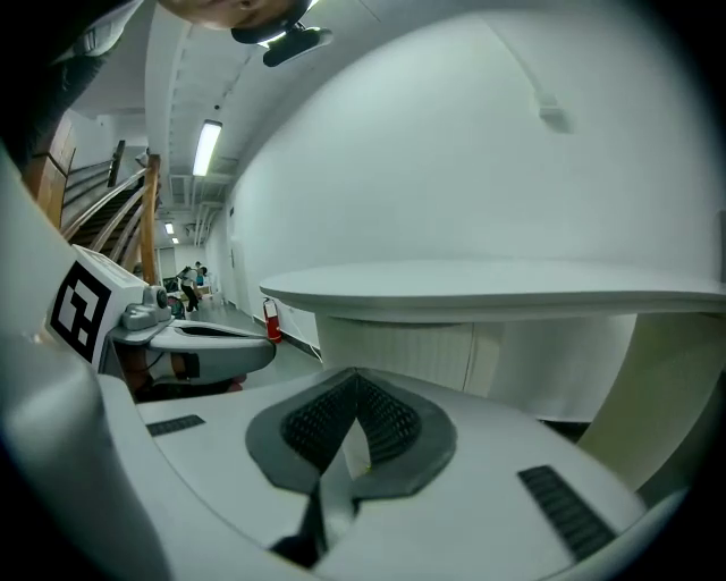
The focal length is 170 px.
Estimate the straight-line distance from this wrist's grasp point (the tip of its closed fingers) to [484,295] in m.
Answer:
0.096

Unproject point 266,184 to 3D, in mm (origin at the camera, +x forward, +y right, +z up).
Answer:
(1429, -965, 1025)

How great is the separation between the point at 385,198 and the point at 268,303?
1.368 m

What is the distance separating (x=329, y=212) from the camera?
0.953 meters

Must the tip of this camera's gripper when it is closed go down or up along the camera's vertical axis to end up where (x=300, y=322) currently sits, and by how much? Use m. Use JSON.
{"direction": "down", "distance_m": 0.243}

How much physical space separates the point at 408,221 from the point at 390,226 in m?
0.088

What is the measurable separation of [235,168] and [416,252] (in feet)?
10.495

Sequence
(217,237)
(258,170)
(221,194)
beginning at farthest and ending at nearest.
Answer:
(217,237) → (221,194) → (258,170)

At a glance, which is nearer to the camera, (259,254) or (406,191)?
(406,191)

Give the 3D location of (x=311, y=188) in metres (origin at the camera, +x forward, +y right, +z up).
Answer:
(1.021, -0.341, 0.650)

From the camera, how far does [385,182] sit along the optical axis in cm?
70.6

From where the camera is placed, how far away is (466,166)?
1.614ft

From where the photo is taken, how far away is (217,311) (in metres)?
2.762

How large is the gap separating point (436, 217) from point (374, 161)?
41.5cm

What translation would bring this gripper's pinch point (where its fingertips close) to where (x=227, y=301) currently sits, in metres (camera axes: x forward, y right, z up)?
(3.427, -3.281, -0.290)

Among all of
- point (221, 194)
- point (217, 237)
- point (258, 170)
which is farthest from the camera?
point (217, 237)

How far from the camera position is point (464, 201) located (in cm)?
53.0

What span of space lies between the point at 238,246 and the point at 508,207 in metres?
2.956

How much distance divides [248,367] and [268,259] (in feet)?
5.654

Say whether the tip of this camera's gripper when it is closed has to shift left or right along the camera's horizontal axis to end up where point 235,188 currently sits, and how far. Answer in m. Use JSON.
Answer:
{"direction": "left", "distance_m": 1.990}

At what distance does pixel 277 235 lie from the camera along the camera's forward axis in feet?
4.568

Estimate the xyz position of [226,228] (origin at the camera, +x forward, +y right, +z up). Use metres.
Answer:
(2.643, -2.572, 1.103)

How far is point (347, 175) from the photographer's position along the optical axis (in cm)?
82.5

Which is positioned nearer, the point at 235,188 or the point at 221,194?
the point at 235,188

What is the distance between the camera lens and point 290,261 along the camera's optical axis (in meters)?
1.306

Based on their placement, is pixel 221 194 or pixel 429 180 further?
pixel 221 194

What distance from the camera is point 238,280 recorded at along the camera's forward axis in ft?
8.111
